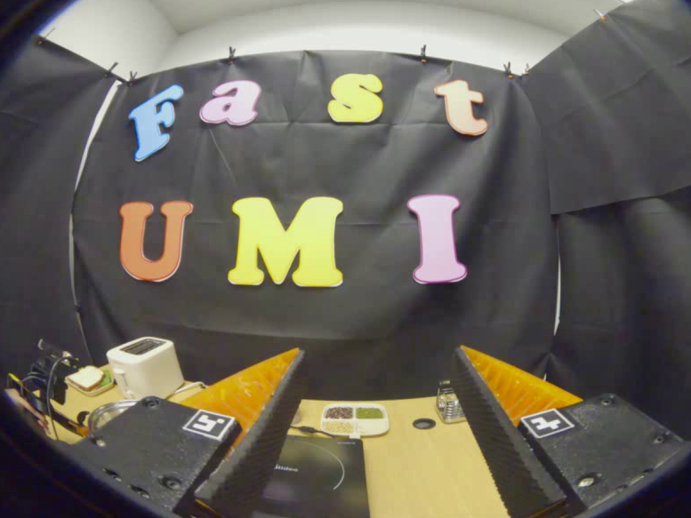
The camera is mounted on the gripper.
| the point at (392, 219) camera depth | 34.2 inches |
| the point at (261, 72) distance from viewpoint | 36.1 inches |
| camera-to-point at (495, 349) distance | 31.8 inches |
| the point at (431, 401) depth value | 26.5 inches |
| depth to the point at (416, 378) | 32.9 inches |
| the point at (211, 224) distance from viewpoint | 34.3 inches |
